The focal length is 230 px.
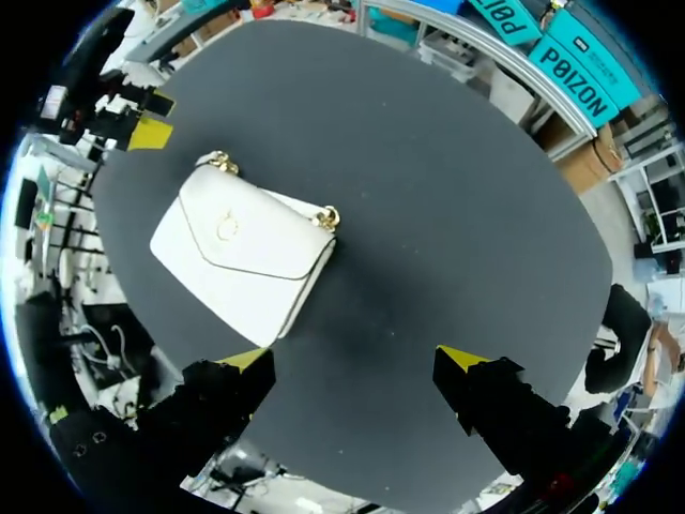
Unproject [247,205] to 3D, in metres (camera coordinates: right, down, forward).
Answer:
(-0.108, -0.062, 0.206)

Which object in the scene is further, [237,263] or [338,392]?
[338,392]

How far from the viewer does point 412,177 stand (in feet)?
0.871

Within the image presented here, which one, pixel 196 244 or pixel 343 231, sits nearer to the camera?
pixel 196 244

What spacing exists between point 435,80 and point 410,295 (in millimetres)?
368

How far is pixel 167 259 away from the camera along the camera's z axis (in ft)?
0.646

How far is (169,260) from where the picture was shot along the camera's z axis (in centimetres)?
19.7

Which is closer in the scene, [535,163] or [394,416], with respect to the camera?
[394,416]

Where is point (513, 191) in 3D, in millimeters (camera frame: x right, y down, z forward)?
(238, -113, 267)

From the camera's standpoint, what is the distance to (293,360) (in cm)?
24.9

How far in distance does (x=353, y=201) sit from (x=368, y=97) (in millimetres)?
180

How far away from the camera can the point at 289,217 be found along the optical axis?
208mm

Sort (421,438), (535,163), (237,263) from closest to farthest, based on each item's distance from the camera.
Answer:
(237,263) < (421,438) < (535,163)

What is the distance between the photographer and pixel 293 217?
20.9cm

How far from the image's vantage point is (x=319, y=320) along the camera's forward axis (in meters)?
0.252

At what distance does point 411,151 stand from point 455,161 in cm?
6.4

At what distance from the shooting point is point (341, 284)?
255 mm

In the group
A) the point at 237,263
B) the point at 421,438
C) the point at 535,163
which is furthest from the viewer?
the point at 535,163

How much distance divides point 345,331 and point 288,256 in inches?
4.29

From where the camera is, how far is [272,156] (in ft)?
0.873

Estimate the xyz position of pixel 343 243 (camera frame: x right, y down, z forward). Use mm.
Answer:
(-13, -26, 259)

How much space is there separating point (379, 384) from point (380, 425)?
65 millimetres
